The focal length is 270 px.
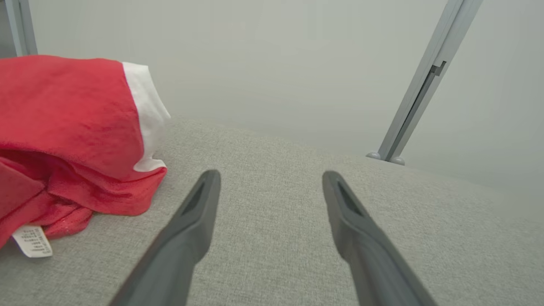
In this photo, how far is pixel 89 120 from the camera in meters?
0.19

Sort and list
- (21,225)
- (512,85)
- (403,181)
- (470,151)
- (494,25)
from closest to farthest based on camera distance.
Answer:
1. (21,225)
2. (403,181)
3. (494,25)
4. (512,85)
5. (470,151)

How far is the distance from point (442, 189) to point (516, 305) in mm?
180

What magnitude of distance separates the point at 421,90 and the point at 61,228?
72.2 cm

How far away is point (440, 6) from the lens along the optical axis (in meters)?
0.55

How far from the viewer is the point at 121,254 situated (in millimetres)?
206

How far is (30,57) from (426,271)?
1.255 ft

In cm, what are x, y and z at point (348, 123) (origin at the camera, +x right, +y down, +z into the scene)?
(20.1, -7.5, 70.8)

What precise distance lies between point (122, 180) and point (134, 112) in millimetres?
69

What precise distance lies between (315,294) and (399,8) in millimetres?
599

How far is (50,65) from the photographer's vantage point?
0.20 meters

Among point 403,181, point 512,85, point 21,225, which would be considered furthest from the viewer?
point 512,85

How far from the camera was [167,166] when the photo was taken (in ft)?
1.01

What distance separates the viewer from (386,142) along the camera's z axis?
0.72 m

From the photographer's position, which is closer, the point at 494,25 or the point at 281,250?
the point at 281,250

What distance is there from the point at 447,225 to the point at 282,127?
1.627ft

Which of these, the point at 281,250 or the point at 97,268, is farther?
the point at 281,250

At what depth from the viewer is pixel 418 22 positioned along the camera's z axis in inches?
22.54

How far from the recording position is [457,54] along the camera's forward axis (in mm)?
594

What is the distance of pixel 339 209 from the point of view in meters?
0.08

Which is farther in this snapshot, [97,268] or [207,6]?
[207,6]

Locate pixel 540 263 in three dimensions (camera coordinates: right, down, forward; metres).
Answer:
(0.296, 0.121, 0.274)

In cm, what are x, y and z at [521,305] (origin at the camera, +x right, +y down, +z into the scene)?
(22.2, 13.6, 22.1)
